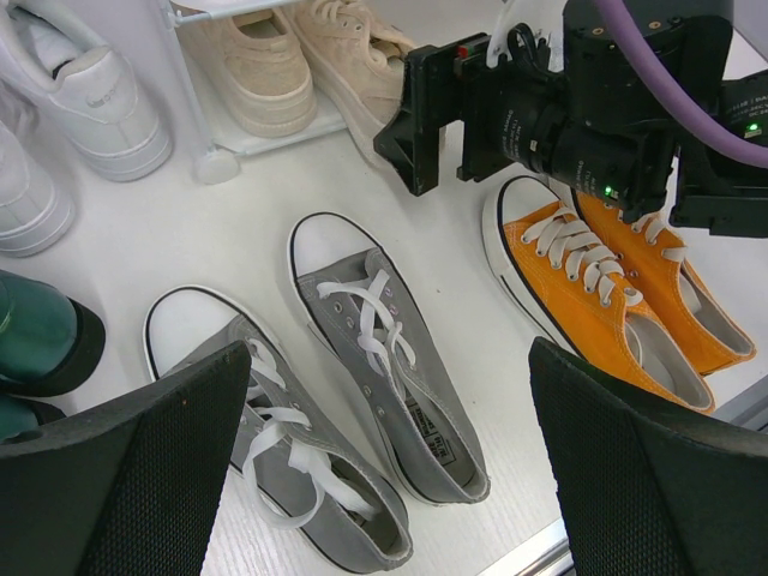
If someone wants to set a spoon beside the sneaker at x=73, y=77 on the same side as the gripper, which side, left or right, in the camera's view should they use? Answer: right
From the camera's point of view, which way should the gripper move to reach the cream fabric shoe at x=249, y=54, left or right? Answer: left
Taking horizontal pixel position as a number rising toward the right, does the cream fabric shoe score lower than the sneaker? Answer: no
